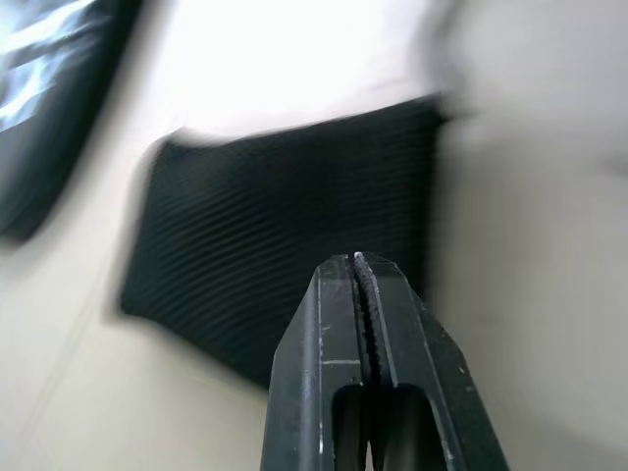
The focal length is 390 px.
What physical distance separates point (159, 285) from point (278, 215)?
56 mm

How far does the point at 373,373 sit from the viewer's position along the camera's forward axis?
2.46 inches

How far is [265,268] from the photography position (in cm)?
12.5

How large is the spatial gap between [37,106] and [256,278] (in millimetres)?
236

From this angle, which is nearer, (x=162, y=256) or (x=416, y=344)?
(x=416, y=344)

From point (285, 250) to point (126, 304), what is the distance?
0.08 m

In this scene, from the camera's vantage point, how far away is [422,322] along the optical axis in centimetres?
6.8

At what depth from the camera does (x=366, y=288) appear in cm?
7.5

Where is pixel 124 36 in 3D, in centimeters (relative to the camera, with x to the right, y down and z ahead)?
(-13.6, -14.2, 27.2)

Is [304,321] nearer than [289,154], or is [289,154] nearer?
[304,321]

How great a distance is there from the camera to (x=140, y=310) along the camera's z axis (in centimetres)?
15.1

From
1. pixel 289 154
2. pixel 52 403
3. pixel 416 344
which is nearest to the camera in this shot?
pixel 416 344

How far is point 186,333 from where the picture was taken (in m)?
0.14

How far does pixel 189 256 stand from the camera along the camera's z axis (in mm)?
139

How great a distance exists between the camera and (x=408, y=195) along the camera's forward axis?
10.5cm

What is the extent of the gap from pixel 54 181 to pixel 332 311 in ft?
0.89

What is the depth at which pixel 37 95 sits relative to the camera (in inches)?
10.30

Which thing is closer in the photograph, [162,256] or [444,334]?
[444,334]

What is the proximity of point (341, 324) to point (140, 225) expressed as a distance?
12.3cm

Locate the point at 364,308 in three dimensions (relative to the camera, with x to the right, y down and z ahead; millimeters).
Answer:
(8, 13, 72)

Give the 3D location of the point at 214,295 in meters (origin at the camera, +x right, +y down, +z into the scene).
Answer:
(-0.035, 0.019, 0.132)

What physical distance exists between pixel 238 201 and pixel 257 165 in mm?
14

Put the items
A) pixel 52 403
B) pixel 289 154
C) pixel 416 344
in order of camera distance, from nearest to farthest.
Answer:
pixel 416 344
pixel 289 154
pixel 52 403
